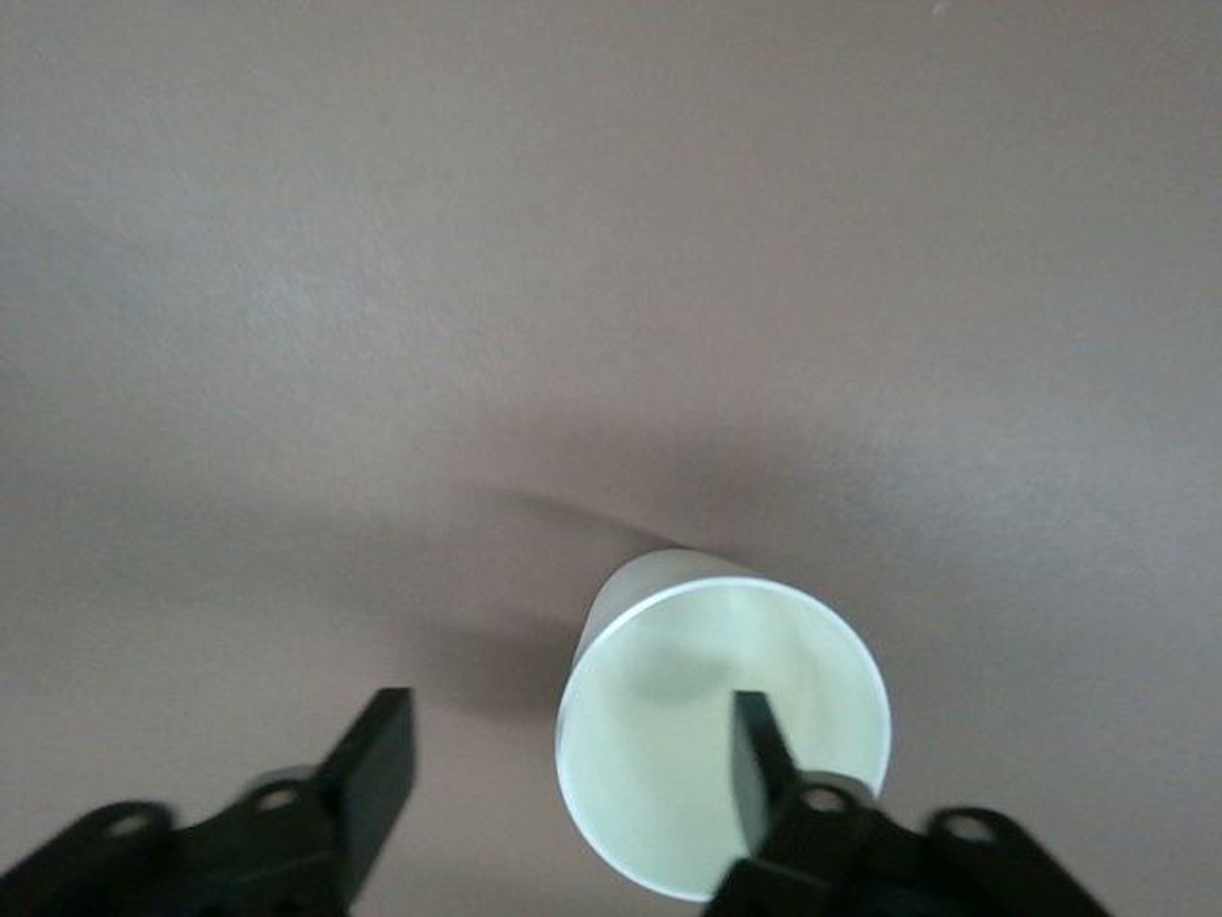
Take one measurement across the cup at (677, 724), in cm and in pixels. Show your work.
Actual size ≈ 7.6 cm
Opposite edges: (563, 797), (842, 621)
Size in pixels = √((842 - 563)² + (797 - 621)²) = 330 px
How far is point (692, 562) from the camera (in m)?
0.210
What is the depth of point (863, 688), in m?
0.177
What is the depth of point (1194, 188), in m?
0.249
